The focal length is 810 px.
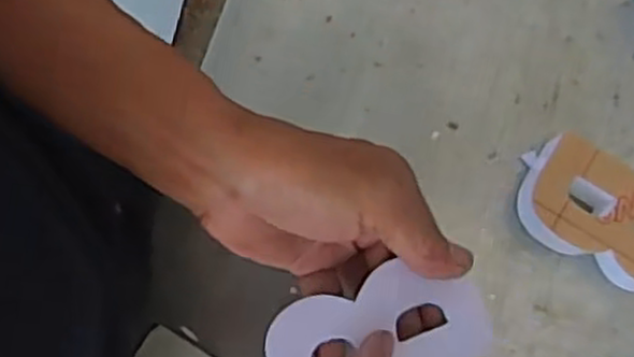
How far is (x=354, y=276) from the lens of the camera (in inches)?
15.56

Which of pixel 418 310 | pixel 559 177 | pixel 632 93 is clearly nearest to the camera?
pixel 418 310

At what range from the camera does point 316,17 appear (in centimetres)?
54.4

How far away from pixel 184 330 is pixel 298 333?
0.17 m

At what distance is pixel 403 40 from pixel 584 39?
12.2 cm

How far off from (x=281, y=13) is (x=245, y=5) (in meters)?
0.02

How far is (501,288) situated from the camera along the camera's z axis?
50.8 centimetres

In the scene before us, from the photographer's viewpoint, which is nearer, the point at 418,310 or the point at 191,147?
the point at 191,147

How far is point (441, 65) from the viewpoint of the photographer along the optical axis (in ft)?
1.76

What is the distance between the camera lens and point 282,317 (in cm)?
36.4

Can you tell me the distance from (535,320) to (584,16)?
207 millimetres

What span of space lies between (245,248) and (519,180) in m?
0.22

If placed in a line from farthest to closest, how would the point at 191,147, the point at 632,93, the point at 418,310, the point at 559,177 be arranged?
the point at 632,93 → the point at 559,177 → the point at 418,310 → the point at 191,147

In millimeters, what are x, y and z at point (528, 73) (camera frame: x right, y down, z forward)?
(141, -70, 533)

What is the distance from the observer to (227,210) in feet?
1.15

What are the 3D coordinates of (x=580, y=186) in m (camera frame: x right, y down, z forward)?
(0.158, 0.005, 0.477)

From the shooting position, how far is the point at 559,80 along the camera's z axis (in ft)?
1.75

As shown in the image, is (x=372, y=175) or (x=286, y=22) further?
(x=286, y=22)

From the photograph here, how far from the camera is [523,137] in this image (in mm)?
524

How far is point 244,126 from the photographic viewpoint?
0.34 metres

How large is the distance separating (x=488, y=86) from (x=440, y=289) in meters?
0.19

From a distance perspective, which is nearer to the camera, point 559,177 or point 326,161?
point 326,161

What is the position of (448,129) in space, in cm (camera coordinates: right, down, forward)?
(8.7, -3.2, 52.9)
